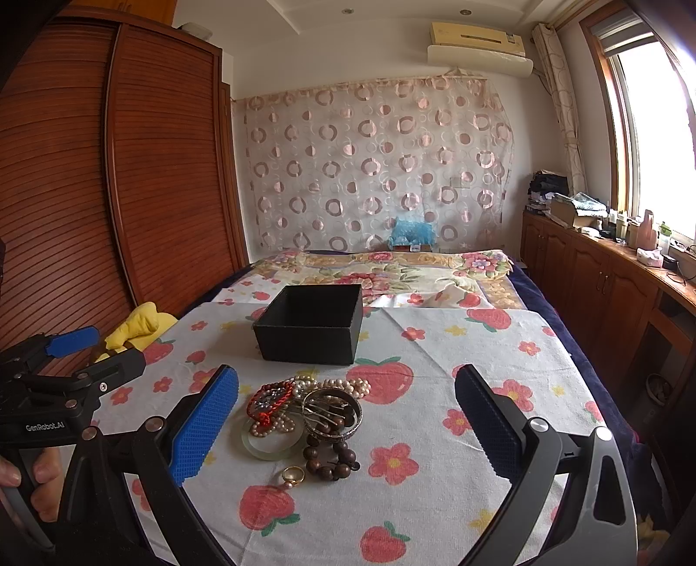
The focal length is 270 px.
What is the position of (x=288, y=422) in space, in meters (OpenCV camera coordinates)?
(-0.060, 0.132, 0.249)

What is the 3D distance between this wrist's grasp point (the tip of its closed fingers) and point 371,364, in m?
0.207

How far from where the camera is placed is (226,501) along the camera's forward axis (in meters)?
0.162

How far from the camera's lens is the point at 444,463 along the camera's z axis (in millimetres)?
189

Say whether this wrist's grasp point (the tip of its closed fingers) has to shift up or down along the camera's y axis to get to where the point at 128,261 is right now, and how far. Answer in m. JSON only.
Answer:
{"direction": "up", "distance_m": 0.151}

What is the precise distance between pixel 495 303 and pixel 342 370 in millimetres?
879

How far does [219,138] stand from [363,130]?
114.9cm

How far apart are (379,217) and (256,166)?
116.6cm

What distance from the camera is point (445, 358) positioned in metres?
0.319

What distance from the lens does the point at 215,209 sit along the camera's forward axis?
1.217 meters

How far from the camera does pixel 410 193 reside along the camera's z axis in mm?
2003

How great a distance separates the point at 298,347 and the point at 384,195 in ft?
6.378

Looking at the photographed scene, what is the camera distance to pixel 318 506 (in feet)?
0.540

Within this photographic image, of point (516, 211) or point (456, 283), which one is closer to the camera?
point (456, 283)

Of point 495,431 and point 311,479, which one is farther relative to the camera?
point 311,479

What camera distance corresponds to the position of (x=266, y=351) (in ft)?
1.120

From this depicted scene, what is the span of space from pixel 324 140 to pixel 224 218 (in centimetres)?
113.1

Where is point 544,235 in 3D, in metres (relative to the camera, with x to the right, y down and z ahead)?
(1.424, -0.419, 1.511)

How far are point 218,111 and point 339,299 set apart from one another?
137.0 cm

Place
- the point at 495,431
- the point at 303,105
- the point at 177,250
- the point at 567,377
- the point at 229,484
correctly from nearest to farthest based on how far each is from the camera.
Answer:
the point at 495,431, the point at 229,484, the point at 567,377, the point at 177,250, the point at 303,105

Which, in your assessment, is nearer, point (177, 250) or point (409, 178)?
point (177, 250)

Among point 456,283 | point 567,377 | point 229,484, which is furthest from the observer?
point 456,283

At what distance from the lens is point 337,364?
0.329 m

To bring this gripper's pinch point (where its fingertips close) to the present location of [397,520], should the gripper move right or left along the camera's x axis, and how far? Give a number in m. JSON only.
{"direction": "right", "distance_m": 0.038}

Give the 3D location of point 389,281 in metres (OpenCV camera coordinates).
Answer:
(0.195, -0.056, 1.235)

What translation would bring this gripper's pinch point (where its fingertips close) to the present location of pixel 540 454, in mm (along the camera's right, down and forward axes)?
(50, 6, -82)

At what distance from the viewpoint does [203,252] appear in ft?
3.786
